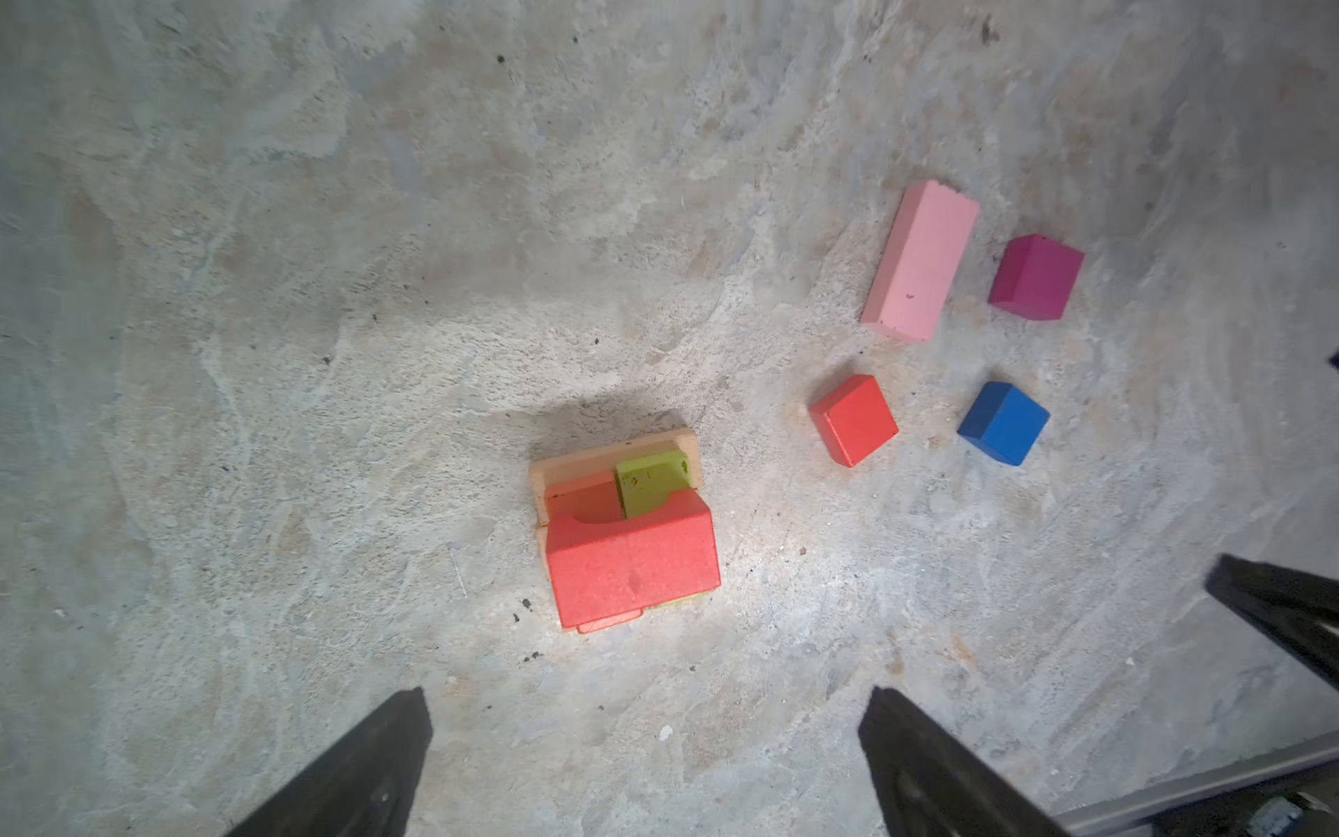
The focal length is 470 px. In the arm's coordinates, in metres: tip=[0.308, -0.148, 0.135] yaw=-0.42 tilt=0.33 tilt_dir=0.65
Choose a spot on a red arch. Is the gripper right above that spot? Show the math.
Red arch: at (630, 566)
Where the gripper would land: (611, 559)
Gap right in the image ≈ 0.007 m
Gap up in the image ≈ -0.003 m
Image right, in the arm's axes = (cos(yaw), sin(yaw)) = (cos(-0.42), sin(-0.42)) = (0.913, -0.408)
Image up, in the arm's axes = (-sin(yaw), cos(yaw)) = (0.408, 0.913)
Move = gap right × image right + gap up × image up = 0.007 × (0.913, -0.408) + (-0.003) × (0.408, 0.913) = (0.005, -0.006) m
New position = tip + move = (0.308, -0.148) + (0.005, -0.006) = (0.313, -0.154) m
Distance to move = √(0.005² + (-0.006)²) = 0.008 m
Lined up (within 0.02 m)? 0.008 < 0.02, so yes
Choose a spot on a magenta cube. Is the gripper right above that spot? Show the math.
Magenta cube: at (1035, 277)
Where the gripper would land: (611, 559)
Gap right in the image ≈ 0.205 m
Gap up in the image ≈ 0.099 m
Image right, in the arm's axes = (cos(yaw), sin(yaw)) = (cos(-0.42), sin(-0.42)) = (0.913, -0.408)
Image up, in the arm's axes = (-sin(yaw), cos(yaw)) = (0.408, 0.913)
Move = gap right × image right + gap up × image up = 0.205 × (0.913, -0.408) + 0.099 × (0.408, 0.913) = (0.228, 0.007) m
New position = tip + move = (0.308, -0.148) + (0.228, 0.007) = (0.536, -0.141) m
Distance to move = √(0.228² + 0.007²) = 0.228 m
Lined up (within 0.02 m)? 0.228 ≥ 0.02, so no
